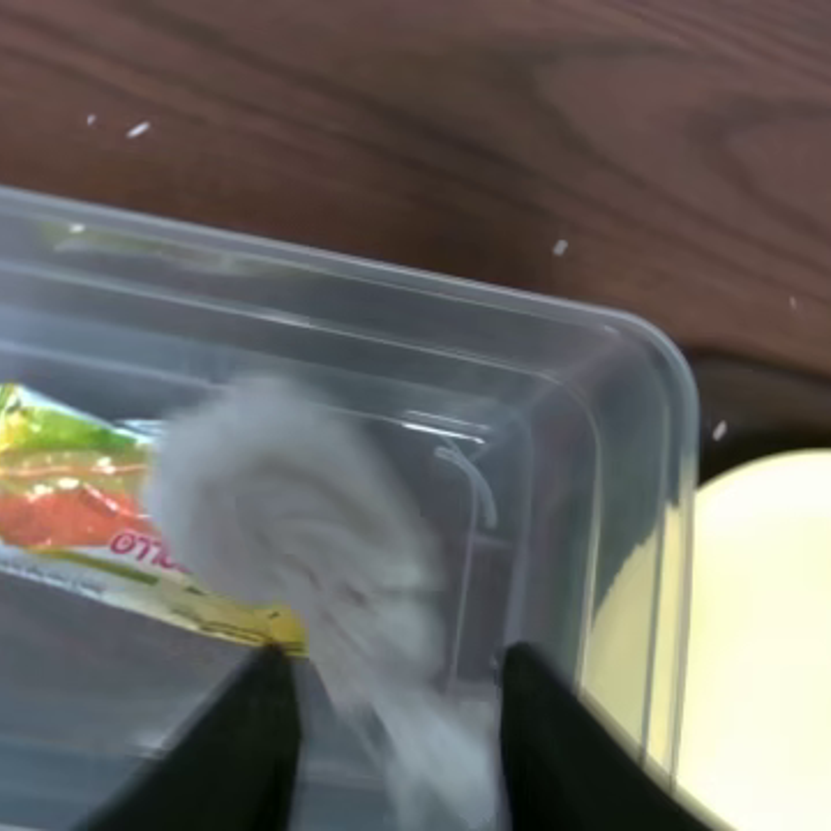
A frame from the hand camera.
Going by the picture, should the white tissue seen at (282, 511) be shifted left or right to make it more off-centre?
left
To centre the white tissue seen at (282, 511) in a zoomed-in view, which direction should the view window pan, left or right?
left
